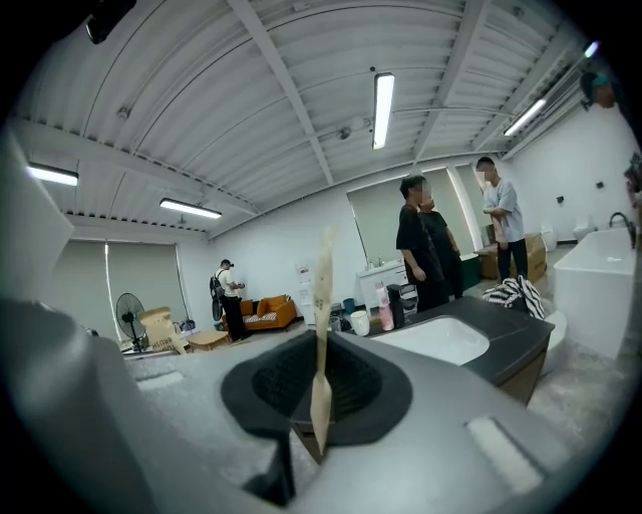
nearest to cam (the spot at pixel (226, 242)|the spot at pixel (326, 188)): spot at pixel (326, 188)
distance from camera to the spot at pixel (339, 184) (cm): 326
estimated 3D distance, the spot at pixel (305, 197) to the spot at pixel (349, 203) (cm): 105
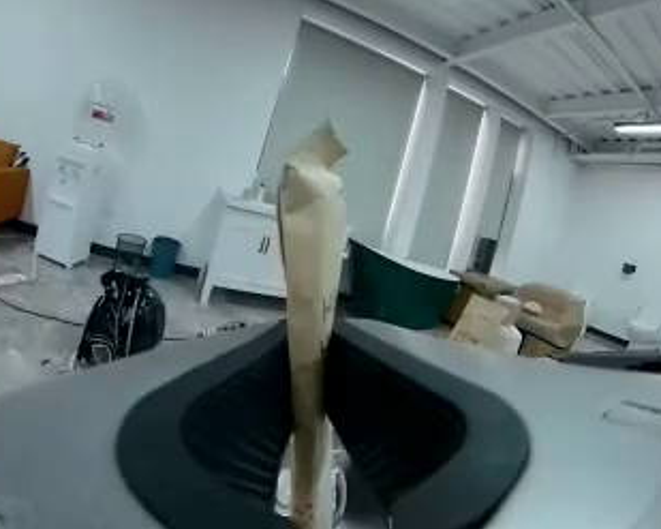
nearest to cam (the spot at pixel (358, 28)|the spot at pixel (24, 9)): spot at pixel (24, 9)
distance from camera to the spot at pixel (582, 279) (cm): 439
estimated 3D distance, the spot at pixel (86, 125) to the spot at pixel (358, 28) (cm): 262
